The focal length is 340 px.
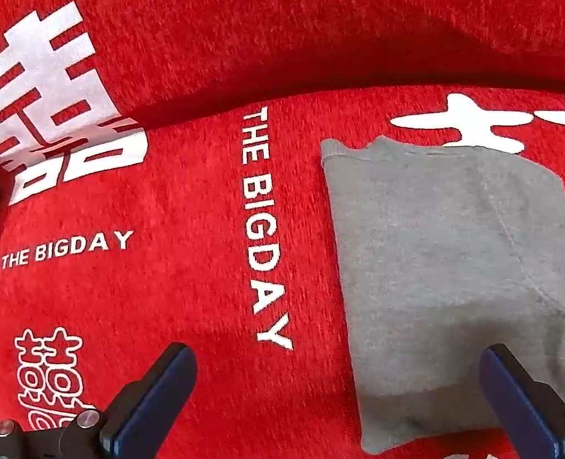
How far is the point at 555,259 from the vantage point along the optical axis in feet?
0.913

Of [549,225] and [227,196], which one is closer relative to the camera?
[549,225]

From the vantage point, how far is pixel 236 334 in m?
0.410

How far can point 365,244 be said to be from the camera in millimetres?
345

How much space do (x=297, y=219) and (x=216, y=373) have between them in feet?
0.728

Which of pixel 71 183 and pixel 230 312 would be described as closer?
pixel 230 312

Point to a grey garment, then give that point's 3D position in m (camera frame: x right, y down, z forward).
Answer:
(452, 279), at (0.166, 0.048, 0.307)

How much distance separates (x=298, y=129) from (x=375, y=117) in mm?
114

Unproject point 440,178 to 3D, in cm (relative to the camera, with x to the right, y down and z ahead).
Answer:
(17.7, -6.0, 35.8)

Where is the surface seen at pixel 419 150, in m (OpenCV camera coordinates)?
(0.162, -0.098, 0.384)

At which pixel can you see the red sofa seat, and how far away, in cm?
[139, 302], 46.6 cm

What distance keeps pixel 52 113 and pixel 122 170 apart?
200 mm

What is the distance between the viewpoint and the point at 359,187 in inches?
15.04

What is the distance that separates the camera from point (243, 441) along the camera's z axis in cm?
37.0

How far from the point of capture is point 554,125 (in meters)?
0.392

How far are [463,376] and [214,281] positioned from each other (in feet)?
1.046

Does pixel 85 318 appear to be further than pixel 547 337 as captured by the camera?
Yes

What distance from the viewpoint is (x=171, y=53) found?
0.438m

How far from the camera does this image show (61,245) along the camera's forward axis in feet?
1.764
